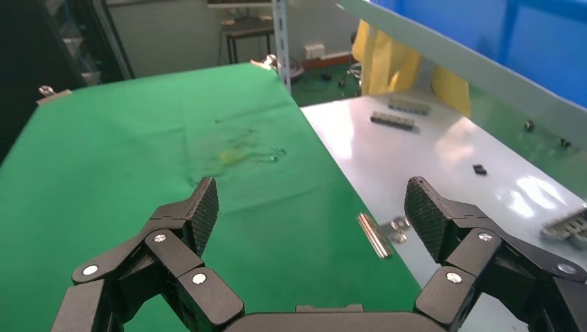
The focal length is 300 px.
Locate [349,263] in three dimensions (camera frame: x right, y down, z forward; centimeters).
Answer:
(6.0, 10.4, 33.3)

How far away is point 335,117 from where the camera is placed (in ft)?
1.866

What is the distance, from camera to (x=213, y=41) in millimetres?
1414

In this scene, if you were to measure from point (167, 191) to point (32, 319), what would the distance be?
0.613 feet

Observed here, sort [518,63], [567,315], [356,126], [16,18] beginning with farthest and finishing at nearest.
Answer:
[16,18] → [356,126] → [518,63] → [567,315]

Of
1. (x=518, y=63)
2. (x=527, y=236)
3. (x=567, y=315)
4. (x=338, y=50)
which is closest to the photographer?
(x=567, y=315)

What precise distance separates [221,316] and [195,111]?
1.773ft

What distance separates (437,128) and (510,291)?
1.613 feet

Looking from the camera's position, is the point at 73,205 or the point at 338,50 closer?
the point at 73,205

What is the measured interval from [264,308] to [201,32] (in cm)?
138.0

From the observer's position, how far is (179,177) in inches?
17.18

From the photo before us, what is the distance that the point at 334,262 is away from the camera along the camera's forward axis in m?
0.335

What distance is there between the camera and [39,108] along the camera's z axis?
1.944ft

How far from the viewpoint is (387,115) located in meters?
0.554

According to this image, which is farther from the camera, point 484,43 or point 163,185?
point 163,185

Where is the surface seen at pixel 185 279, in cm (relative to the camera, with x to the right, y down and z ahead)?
(-3.0, 3.0, 8.2)

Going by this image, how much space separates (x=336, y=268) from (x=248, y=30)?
1214mm

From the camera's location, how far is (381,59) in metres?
0.611

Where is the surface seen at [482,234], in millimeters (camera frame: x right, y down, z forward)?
(61, 21, 97)

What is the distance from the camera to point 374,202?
0.407m

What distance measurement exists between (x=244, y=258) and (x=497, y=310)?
0.272 m

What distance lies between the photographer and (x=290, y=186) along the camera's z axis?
41.8 centimetres

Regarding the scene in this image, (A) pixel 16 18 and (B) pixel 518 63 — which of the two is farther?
(A) pixel 16 18
